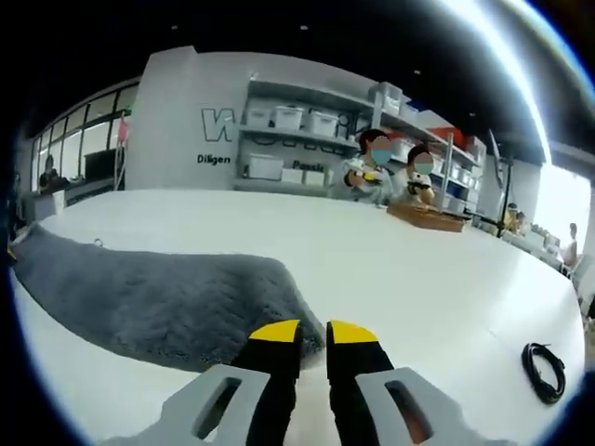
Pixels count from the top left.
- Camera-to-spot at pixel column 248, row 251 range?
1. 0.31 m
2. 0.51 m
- 1.
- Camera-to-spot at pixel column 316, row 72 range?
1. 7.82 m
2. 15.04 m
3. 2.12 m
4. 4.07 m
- 3.
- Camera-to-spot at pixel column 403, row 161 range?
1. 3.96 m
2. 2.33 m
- 2.
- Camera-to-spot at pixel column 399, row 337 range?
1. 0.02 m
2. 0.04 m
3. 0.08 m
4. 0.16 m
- 4.
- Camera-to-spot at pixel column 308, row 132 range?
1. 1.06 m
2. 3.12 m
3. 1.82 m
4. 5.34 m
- 3.
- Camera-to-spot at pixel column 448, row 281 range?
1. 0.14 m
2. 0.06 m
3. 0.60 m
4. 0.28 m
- 4.
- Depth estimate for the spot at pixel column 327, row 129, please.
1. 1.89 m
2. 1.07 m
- 1.
